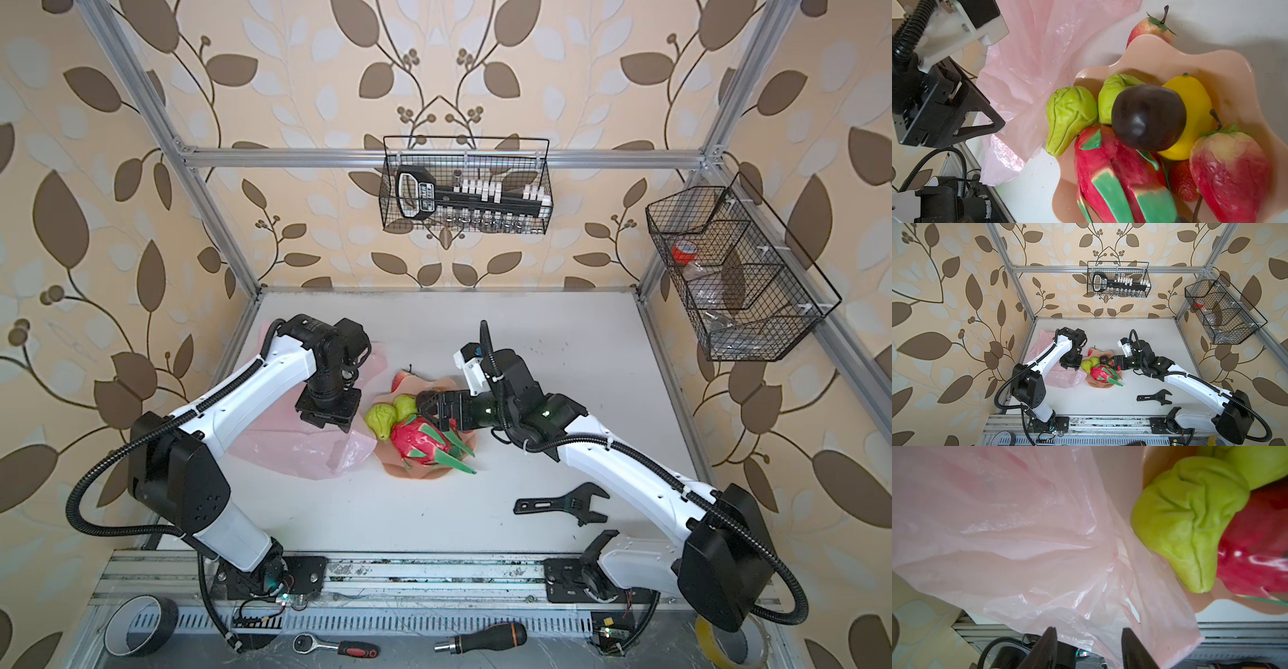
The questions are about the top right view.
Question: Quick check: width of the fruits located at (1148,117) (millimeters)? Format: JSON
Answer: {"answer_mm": 63}

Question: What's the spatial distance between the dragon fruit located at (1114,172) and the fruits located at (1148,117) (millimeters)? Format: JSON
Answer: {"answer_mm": 59}

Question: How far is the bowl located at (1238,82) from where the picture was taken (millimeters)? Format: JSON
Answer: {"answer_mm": 179}

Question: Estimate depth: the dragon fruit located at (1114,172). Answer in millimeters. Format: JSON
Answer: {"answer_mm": 187}

